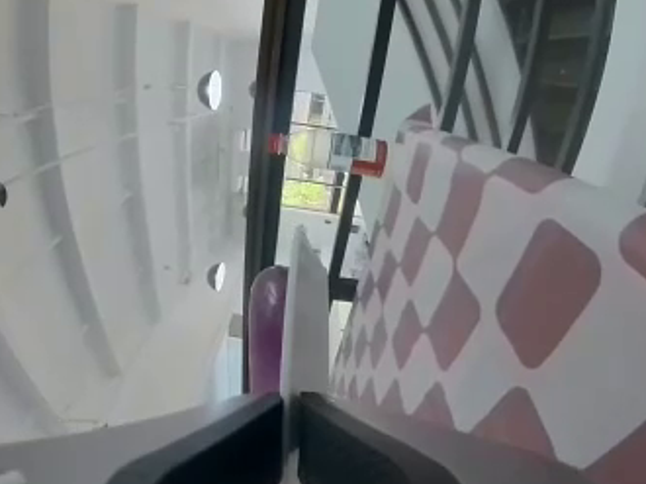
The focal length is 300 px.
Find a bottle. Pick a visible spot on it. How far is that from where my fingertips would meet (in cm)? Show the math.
Where the fingertips would meet: at (277, 394), depth ≈ 10.7 cm
Bottle: at (320, 149), depth ≈ 46.8 cm
Ahead = object depth - fingertip depth = 46.8 - 10.7 = 36.1 cm
Right of the fingertips ≈ 4.6 cm
Down from the fingertips ≈ -22.4 cm
Total distance = √(ahead² + right² + down²) = √(36.1² + 4.6² + (-22.4)²) = 42.7 cm
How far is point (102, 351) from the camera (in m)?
4.037
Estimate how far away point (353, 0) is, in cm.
158.0
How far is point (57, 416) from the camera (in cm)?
309.7
